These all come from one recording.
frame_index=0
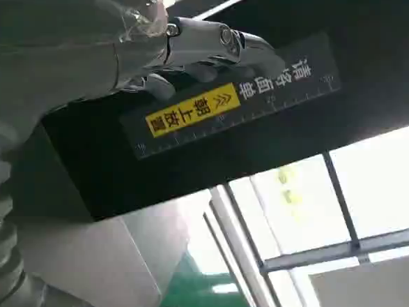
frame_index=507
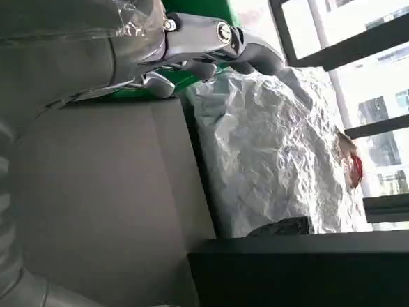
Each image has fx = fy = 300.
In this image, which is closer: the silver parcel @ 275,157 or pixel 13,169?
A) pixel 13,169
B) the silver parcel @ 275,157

A

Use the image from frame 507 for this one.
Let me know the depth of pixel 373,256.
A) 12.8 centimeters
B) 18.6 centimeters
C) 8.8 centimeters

B

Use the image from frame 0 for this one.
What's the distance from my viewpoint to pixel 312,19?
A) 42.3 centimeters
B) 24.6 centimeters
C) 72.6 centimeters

B

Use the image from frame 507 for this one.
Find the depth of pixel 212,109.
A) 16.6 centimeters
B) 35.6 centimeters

B

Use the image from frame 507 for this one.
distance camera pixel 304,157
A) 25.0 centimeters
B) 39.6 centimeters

B

